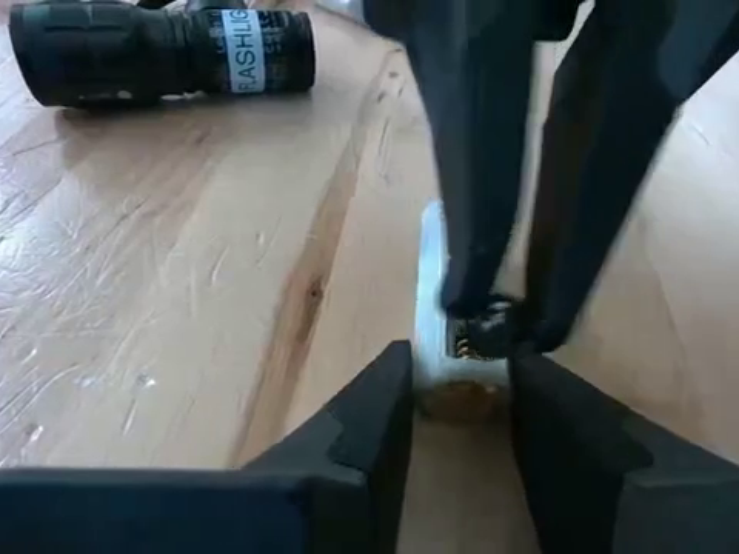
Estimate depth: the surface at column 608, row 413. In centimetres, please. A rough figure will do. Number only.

7

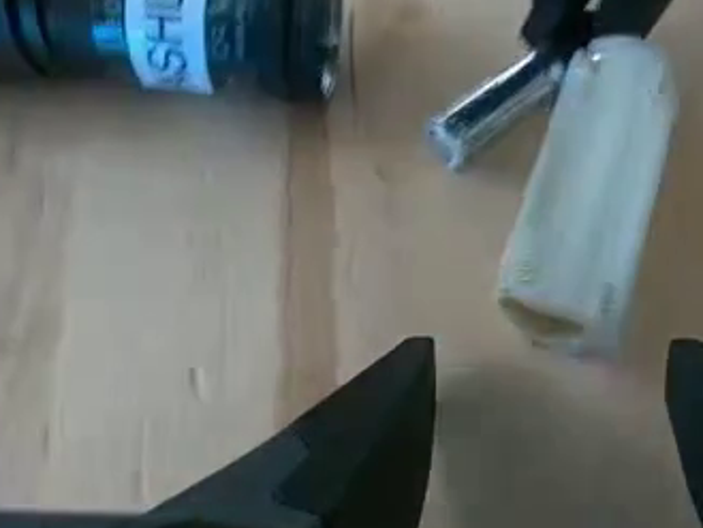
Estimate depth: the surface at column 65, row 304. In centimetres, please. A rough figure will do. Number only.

12

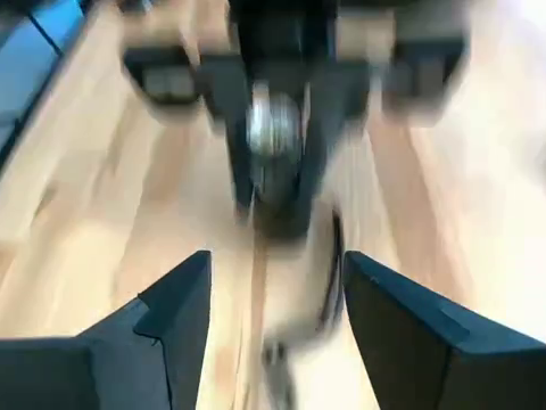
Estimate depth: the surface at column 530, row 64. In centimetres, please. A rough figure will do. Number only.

31

